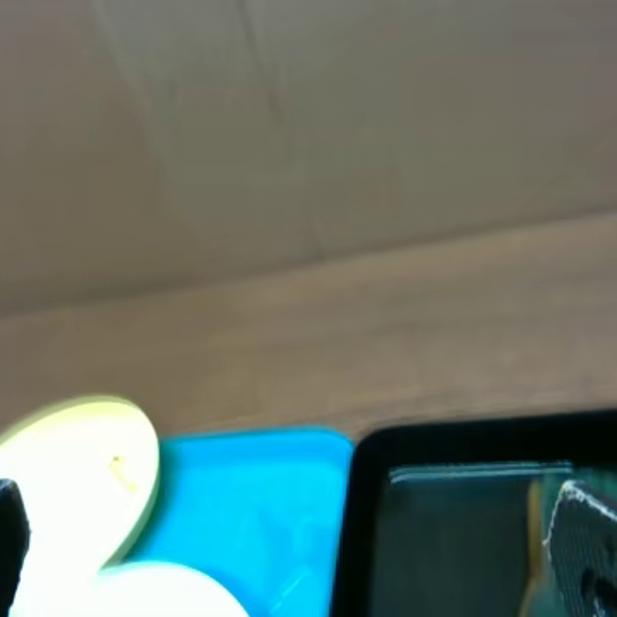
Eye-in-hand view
L/R of the yellow plate at (76,455) w.r.t. gripper: left
tool tip to the yellow plate at (76,455) along axis (m): 0.294
